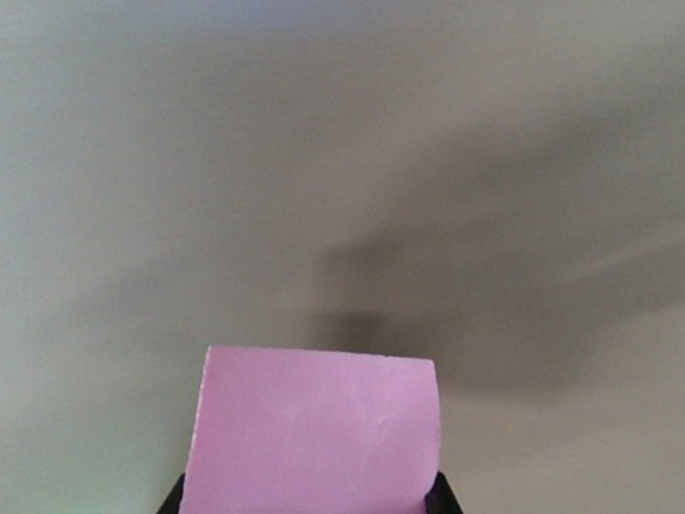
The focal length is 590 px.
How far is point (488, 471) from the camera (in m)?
0.25
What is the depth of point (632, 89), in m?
0.15
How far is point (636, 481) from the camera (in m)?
0.25
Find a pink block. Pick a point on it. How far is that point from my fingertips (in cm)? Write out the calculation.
Where the fingertips would meet: at (315, 494), depth ≈ 16.4 cm
Pink block: at (314, 461), depth ≈ 13.4 cm
Ahead = object depth - fingertip depth = 13.4 - 16.4 = -3.0 cm
Right of the fingertips ≈ 0.2 cm
Down from the fingertips ≈ -1.9 cm
Distance = sqrt(ahead^2 + right^2 + down^2) = sqrt((-3.0)^2 + 0.2^2 + (-1.9)^2) = 3.6 cm
